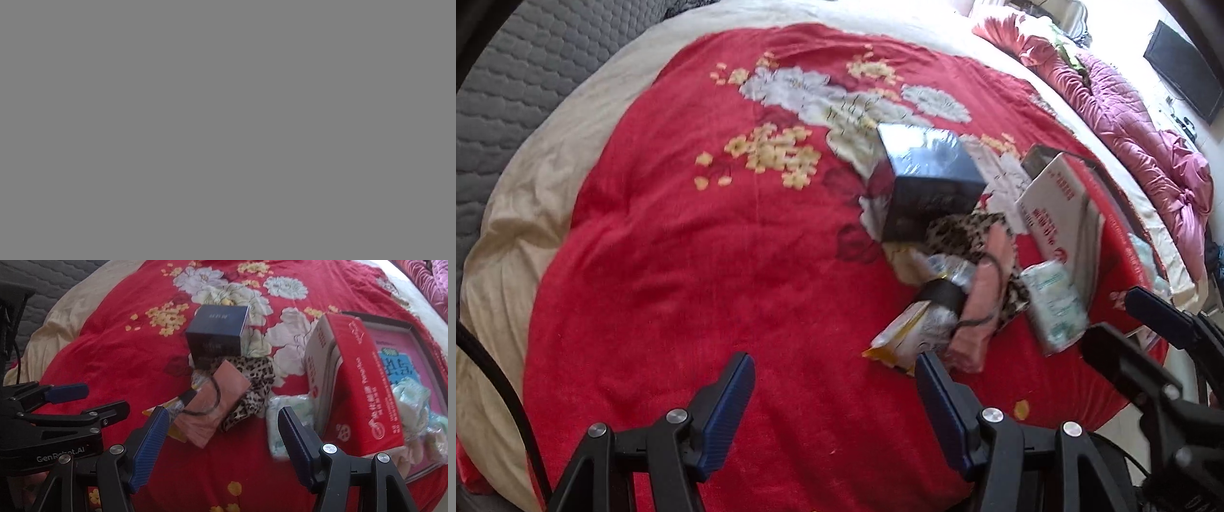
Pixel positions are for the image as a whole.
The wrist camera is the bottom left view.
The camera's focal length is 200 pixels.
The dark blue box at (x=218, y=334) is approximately 73 mm in width.
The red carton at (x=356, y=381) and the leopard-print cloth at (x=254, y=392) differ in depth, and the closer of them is the red carton.
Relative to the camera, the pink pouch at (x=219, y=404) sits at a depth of 203 mm.
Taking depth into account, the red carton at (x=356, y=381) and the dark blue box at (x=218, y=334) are 167 mm apart.
